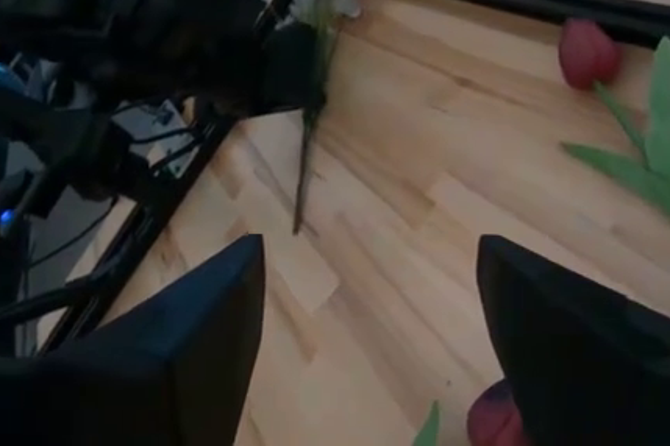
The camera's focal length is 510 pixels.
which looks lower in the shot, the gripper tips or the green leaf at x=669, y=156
The gripper tips
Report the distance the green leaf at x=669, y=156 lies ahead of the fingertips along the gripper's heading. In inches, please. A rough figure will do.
6 inches
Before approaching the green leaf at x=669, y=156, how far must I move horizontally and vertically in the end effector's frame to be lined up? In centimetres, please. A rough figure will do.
Right: 17 centimetres, then down: 3 centimetres
